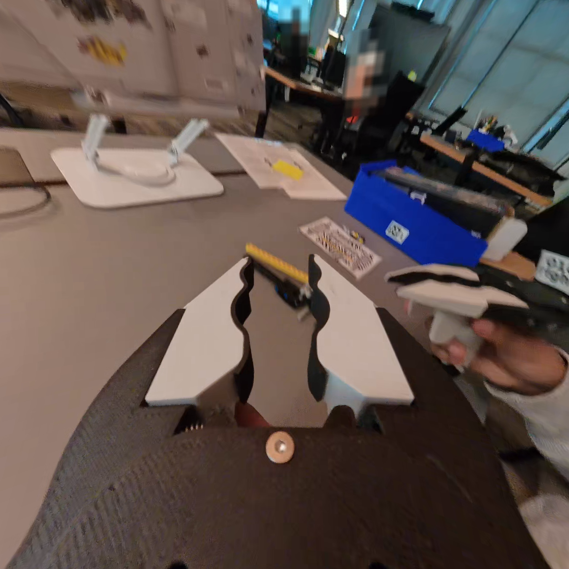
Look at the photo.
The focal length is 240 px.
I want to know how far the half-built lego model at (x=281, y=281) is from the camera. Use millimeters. It's roughly 319 millimeters from the lens.
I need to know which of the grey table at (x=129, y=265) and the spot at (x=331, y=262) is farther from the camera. The spot at (x=331, y=262), I'd say.
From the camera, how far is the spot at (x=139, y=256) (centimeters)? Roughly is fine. The camera is 29 centimeters from the spot at (x=139, y=256).
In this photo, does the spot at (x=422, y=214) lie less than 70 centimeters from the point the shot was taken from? yep
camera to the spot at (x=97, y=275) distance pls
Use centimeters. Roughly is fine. Approximately 26 centimeters.
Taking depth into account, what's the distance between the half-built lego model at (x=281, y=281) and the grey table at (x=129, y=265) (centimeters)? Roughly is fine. Straight line: 19 centimeters.
